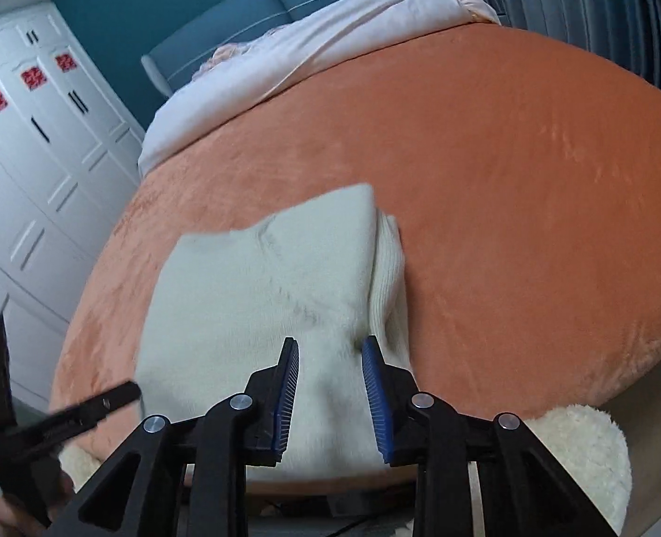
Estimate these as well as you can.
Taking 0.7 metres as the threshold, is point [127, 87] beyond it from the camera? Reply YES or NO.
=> YES
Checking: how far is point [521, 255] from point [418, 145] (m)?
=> Approximately 0.23 metres.
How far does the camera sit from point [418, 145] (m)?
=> It's about 0.37 metres away.
